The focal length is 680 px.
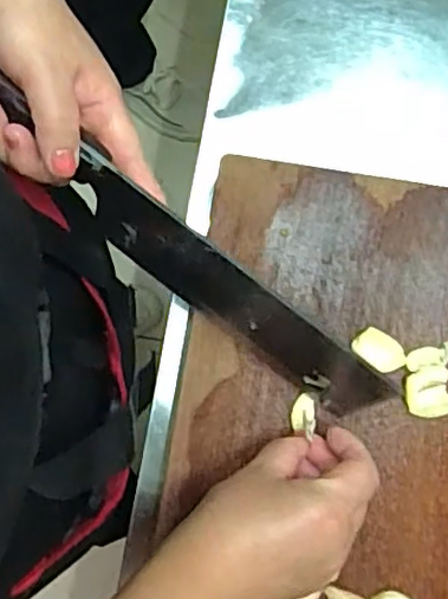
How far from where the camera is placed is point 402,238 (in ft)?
1.541

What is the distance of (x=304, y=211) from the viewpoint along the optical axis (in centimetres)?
46.9

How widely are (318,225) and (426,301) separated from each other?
8.9cm

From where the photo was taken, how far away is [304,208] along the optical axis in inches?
18.49

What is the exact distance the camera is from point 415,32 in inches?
19.84

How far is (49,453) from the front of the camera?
35.5cm

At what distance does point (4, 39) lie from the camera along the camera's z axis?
1.110 feet

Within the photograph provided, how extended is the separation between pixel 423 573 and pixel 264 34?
0.391 m

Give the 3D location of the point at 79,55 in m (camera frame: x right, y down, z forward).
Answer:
(-0.075, -0.127, 0.341)

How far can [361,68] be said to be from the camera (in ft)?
1.650

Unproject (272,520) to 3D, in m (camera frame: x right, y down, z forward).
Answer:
(0.026, 0.113, 0.380)

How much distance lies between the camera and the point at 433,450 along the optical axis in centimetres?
46.3

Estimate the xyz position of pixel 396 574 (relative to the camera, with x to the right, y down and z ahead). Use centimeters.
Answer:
(11.0, 17.1, 46.1)

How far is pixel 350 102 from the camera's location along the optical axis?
493mm

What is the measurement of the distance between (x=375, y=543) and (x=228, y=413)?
123mm

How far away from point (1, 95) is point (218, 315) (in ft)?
0.574
